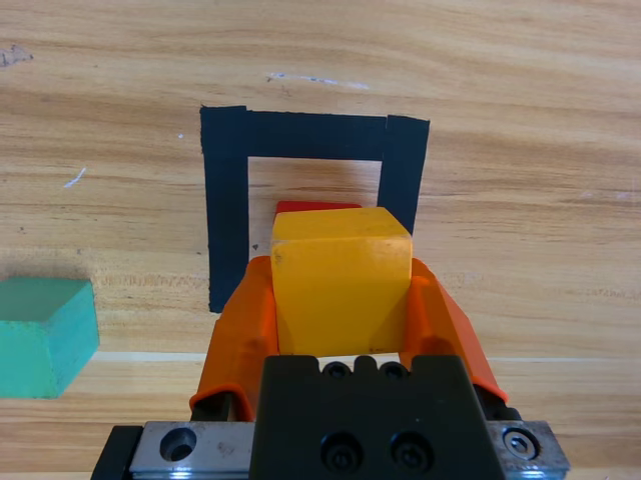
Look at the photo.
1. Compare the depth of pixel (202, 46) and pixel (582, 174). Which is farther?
Pixel (582, 174).
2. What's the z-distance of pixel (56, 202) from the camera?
18.2cm.
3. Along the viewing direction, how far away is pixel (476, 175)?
18.9cm.
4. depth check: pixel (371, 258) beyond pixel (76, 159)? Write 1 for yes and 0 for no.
0
